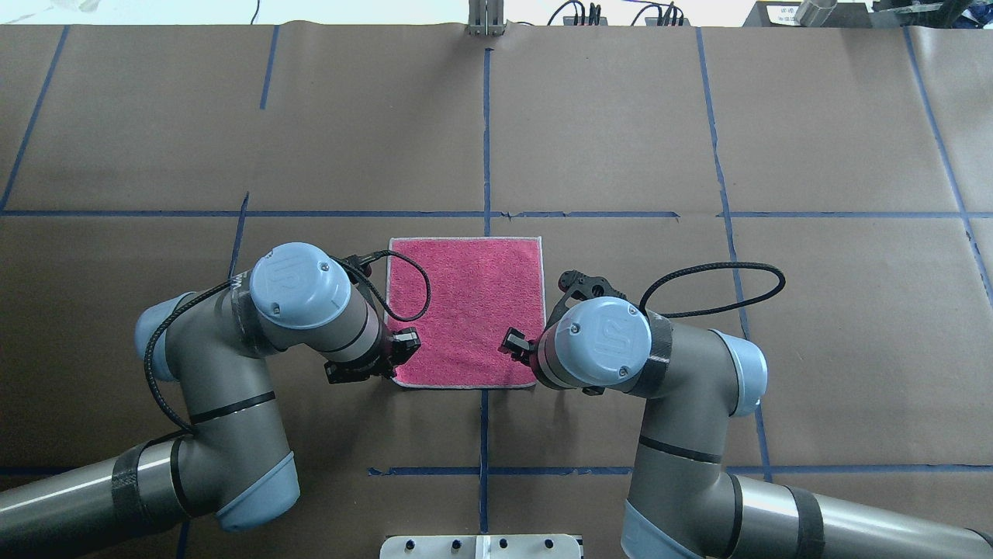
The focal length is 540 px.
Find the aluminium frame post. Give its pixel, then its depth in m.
(486, 18), 0.992 m
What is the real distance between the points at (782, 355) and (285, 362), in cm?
74.6
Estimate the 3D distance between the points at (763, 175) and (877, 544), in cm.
63.4
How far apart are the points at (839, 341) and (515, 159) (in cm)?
58.5
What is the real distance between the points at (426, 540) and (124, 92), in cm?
92.9
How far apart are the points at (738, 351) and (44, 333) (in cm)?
96.2
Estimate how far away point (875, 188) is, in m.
0.92
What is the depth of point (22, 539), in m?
0.44
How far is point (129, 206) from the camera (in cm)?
89.6
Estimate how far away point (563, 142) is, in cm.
94.4
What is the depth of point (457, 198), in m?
0.91
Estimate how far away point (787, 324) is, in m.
0.83
